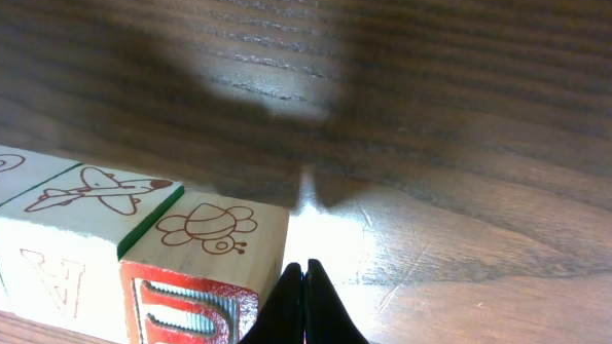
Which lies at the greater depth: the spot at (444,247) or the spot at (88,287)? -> the spot at (444,247)
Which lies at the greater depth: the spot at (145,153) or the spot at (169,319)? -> the spot at (145,153)
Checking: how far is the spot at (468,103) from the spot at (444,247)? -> 4.8 centimeters
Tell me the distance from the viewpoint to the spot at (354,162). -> 10.5 centimeters
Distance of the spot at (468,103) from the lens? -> 9.4 centimeters
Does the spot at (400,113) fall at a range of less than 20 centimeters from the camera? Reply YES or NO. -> YES
